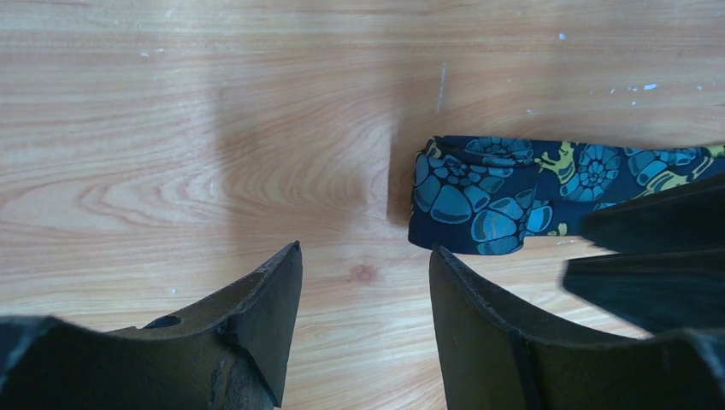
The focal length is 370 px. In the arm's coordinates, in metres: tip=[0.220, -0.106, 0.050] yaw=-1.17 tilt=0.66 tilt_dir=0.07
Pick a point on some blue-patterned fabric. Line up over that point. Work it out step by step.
Blue-patterned fabric: at (504, 190)
Spot straight below the gripper: (345, 220)
Offset right in the picture ≈ 0.062 m
Offset up in the picture ≈ 0.023 m
Picture right, in the arm's axes = (cos(yaw), sin(yaw)) = (cos(-1.17), sin(-1.17)) = (0.390, -0.921)
Picture up, in the arm's axes = (-sin(yaw), cos(yaw)) = (0.921, 0.390)
Move = offset right * picture right + offset up * picture up = 0.062 * (0.390, -0.921) + 0.023 * (0.921, 0.390) = (0.045, -0.048) m
New position = tip + move = (0.220, -0.106) + (0.045, -0.048) = (0.265, -0.154) m
Length of the move = sqrt(0.045^2 + (-0.048)^2) = 0.066 m
Already lined up (within 0.02 m)? 0.066 >= 0.02, so no
